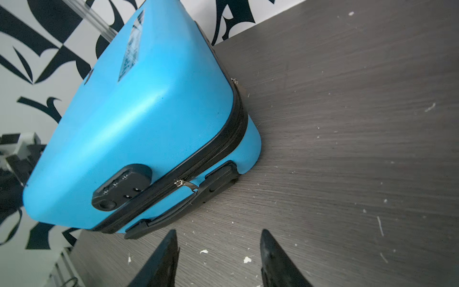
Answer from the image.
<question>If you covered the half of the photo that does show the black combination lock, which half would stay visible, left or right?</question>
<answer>right</answer>
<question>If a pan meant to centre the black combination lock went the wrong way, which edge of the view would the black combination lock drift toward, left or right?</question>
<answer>left</answer>
